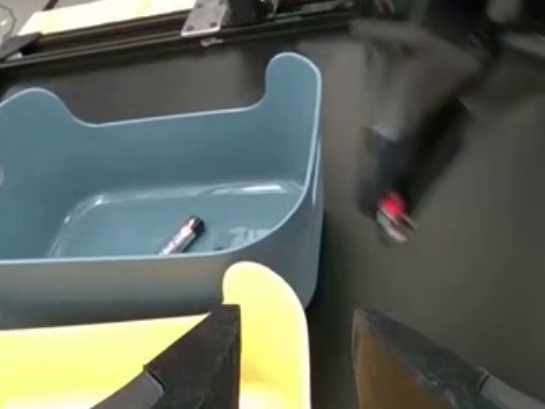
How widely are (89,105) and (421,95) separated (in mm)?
568

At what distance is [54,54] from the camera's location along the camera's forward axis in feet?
2.626

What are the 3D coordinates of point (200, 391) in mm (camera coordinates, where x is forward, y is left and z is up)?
(67, 9, -24)

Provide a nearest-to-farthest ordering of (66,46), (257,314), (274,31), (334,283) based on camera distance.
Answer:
(257,314), (334,283), (274,31), (66,46)

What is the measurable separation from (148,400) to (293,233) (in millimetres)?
239

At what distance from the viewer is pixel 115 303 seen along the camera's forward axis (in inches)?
13.17

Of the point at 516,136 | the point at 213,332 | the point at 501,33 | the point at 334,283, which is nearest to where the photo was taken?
the point at 213,332

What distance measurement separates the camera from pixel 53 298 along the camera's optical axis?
0.340 m

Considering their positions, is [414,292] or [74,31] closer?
[414,292]

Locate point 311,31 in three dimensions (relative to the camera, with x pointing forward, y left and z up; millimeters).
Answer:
(692, -49, 218)

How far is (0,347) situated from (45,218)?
15.8cm

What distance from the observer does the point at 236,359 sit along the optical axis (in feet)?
0.294

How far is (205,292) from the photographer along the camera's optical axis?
0.309 m

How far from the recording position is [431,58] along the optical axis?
19.4 centimetres

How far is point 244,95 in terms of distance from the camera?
0.619 meters

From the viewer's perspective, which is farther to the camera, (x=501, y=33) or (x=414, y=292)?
(x=414, y=292)

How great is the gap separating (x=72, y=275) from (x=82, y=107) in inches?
16.82

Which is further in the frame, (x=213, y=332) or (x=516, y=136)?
(x=516, y=136)

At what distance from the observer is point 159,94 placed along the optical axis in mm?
665

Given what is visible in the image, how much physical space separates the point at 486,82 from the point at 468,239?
0.751 ft

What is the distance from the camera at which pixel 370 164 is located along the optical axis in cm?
23.6

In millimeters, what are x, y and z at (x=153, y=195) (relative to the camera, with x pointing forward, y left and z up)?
(521, 118, 8)

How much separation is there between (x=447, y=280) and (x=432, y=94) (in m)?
0.217
